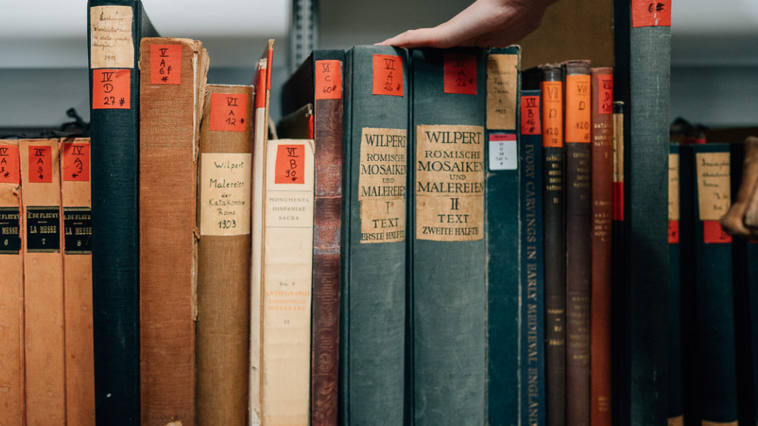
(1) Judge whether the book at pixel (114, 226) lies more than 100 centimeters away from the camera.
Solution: No.
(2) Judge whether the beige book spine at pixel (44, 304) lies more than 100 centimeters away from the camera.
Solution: No.
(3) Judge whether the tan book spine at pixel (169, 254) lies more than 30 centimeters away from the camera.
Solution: Yes.
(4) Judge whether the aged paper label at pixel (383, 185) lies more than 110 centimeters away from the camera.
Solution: No.
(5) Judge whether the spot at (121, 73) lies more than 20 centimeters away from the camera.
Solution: Yes.
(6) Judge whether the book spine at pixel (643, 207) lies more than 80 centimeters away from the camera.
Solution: No.
